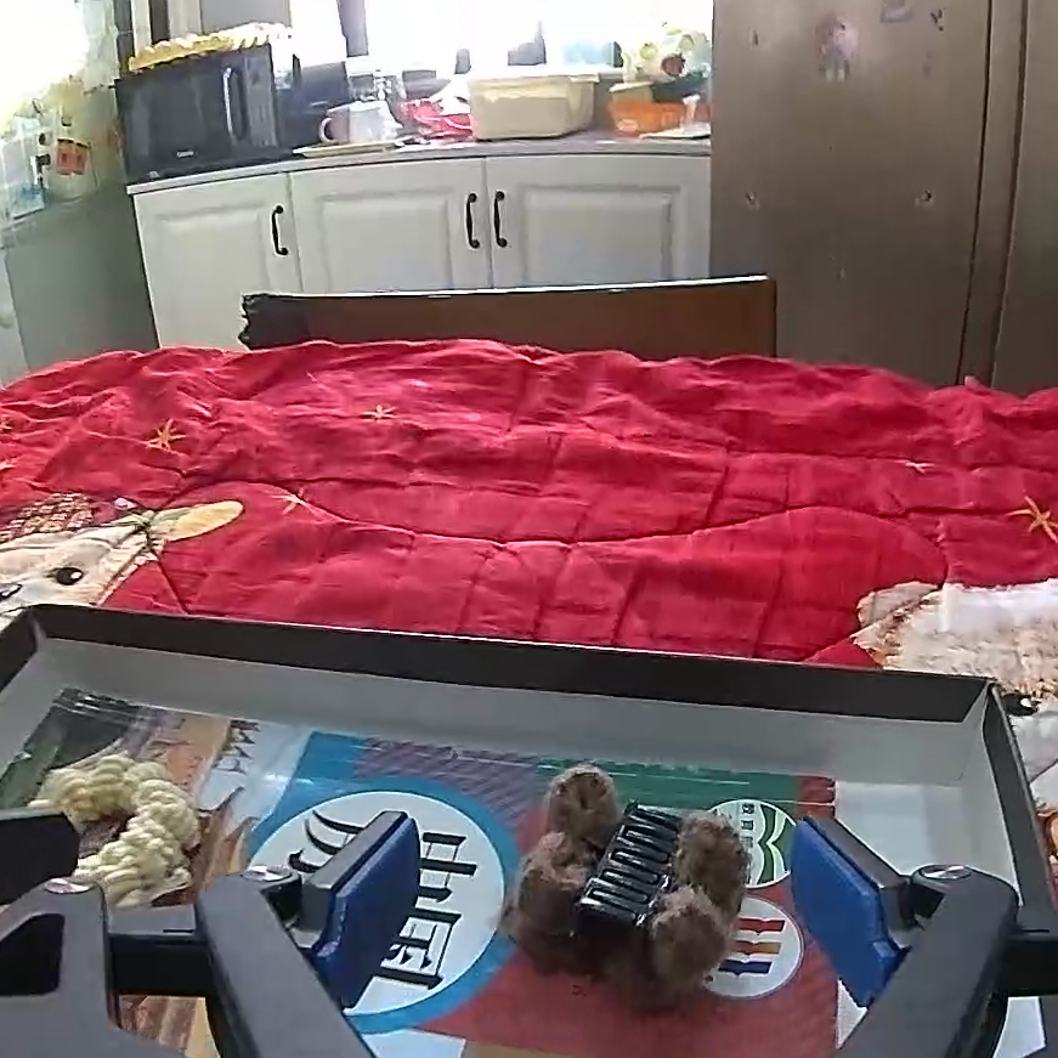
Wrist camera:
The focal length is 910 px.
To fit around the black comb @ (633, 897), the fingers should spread 0.017 m.
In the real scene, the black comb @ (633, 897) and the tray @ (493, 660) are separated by 0.094 m, point to point.
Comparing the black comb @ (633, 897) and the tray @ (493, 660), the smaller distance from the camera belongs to the black comb.
